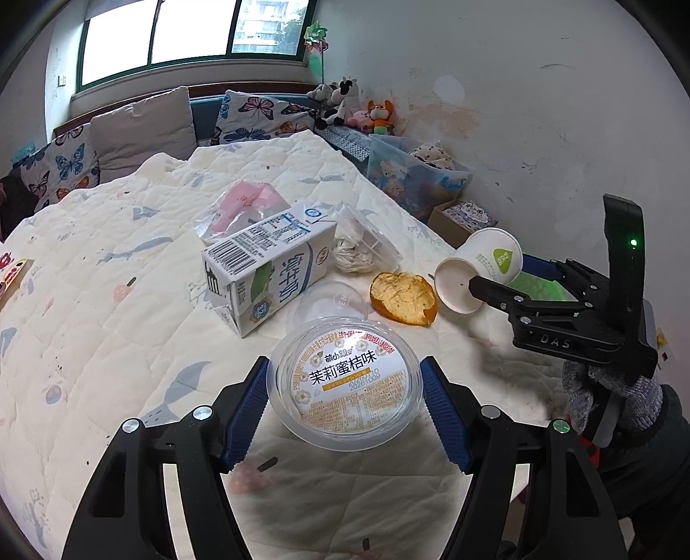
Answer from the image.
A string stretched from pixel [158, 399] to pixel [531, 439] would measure 210mm.
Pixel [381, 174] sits 1101mm from the camera.
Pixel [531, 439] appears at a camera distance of 58mm.
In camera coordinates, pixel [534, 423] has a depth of 180mm.
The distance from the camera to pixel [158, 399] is 143mm.
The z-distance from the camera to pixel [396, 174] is 1031mm.
